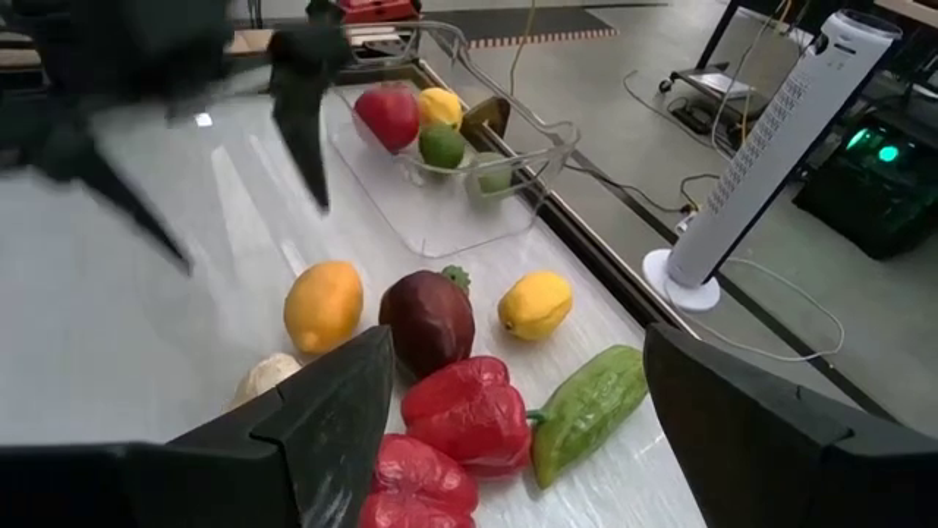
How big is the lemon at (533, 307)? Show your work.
Physical size ~ 6.3 cm
Edge pixels: (509, 332), (563, 278)
Size in the image = sqrt((563 - 509)**2 + (332 - 278)**2) = 76 px
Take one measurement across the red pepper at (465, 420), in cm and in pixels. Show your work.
Physical size ~ 6.9 cm
Edge pixels: (449, 366), (483, 475)
Size in the image = sqrt((483 - 449)**2 + (475 - 366)**2) = 114 px
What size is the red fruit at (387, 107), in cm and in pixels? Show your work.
Physical size ~ 6.9 cm
Edge pixels: (371, 88), (413, 139)
Size in the image = sqrt((413 - 371)**2 + (139 - 88)**2) = 66 px
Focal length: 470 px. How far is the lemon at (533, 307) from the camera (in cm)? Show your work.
Distance from the camera = focal length * physical size / size in the image = 470 * 6.3 / 76 = 39.0 cm
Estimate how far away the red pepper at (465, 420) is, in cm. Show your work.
Distance from the camera = focal length * physical size / size in the image = 470 * 6.9 / 114 = 28.4 cm
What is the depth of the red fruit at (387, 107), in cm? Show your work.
Distance from the camera = focal length * physical size / size in the image = 470 * 6.9 / 66 = 49.1 cm
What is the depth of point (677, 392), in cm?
8.9
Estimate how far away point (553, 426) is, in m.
0.311
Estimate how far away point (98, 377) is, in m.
0.318
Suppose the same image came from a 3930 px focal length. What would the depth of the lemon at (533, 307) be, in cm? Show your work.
Distance from the camera = focal length * physical size / size in the image = 3930 * 6.3 / 76 = 325.8 cm
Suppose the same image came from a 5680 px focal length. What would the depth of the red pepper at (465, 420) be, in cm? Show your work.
Distance from the camera = focal length * physical size / size in the image = 5680 * 6.9 / 114 = 343.8 cm
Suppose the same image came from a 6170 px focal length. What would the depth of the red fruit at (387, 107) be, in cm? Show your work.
Distance from the camera = focal length * physical size / size in the image = 6170 * 6.9 / 66 = 645.0 cm
